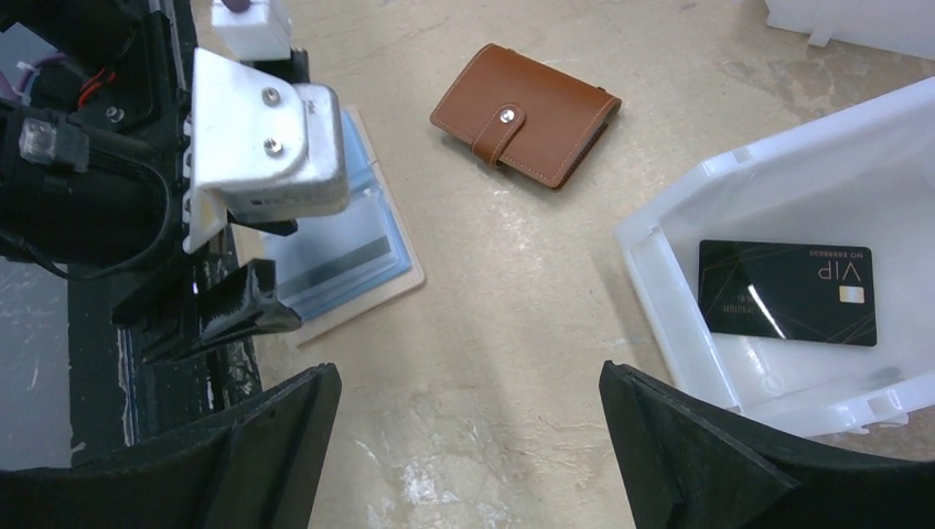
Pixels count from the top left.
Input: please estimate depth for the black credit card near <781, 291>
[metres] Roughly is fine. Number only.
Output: 0.26
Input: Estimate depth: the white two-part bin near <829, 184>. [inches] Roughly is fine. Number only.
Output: 10
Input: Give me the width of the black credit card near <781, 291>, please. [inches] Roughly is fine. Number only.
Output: 2
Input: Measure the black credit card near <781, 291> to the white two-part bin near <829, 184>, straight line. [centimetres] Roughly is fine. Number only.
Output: 7
